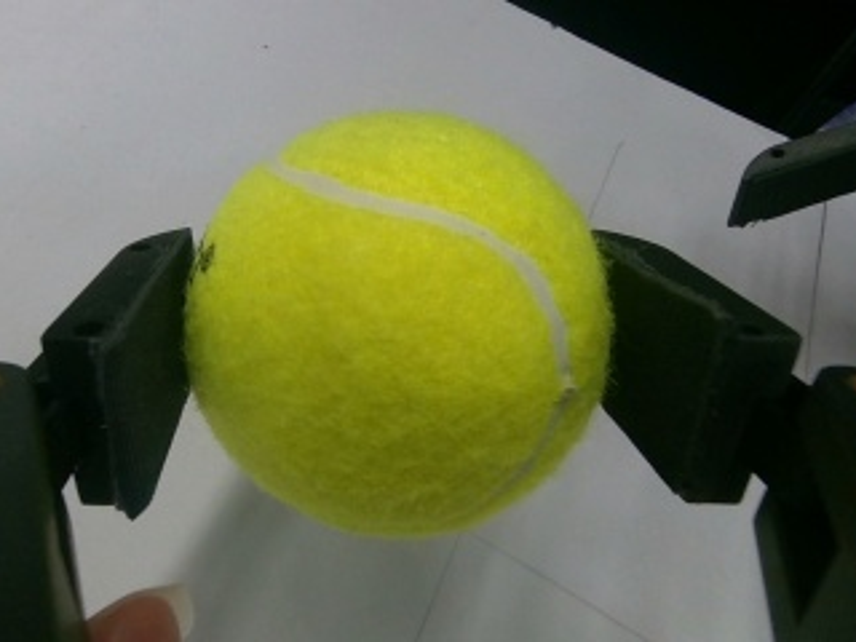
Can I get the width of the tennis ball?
about 0.052m
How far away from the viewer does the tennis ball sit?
about 0.058m
